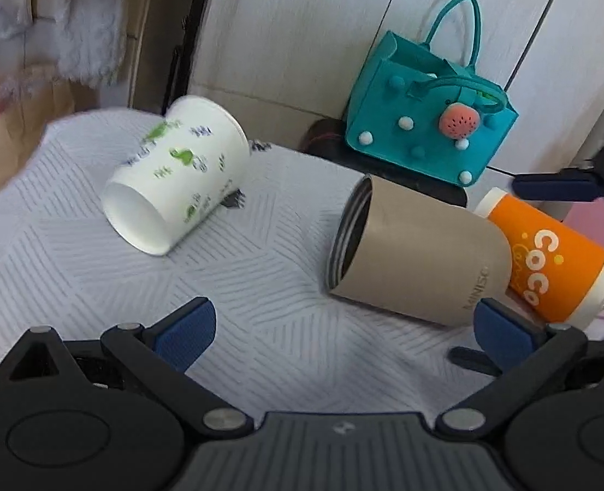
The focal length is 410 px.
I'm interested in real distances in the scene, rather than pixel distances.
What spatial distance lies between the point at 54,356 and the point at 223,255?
0.583 ft

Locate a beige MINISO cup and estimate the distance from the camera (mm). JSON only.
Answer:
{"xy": [419, 251], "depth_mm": 217}

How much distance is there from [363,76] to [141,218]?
61.6 centimetres

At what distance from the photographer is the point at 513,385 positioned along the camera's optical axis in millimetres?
68

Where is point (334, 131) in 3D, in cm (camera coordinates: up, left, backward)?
(23.0, -6.4, -80.1)

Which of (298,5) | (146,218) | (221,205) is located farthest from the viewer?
(298,5)

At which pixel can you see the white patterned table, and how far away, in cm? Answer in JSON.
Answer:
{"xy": [63, 283], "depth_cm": 19.6}

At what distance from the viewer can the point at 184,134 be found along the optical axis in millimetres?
222

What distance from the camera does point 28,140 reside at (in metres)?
0.708

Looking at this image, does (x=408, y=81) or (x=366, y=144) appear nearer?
(x=408, y=81)

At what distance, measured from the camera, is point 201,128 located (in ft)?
0.747

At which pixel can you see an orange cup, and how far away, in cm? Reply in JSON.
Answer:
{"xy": [549, 261], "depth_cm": 27.5}

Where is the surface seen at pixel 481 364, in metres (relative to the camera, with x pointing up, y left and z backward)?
(-0.079, -0.114, -0.237)

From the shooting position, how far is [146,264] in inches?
8.92

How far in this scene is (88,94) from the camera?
85.5 cm

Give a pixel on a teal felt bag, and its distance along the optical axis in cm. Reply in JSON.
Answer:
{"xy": [426, 115], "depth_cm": 66.8}

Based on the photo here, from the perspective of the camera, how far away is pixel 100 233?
0.228 metres

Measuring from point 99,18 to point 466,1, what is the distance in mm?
764

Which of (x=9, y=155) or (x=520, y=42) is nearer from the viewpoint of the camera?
(x=9, y=155)

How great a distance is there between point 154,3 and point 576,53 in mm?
1071

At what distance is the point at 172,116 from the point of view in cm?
23.2
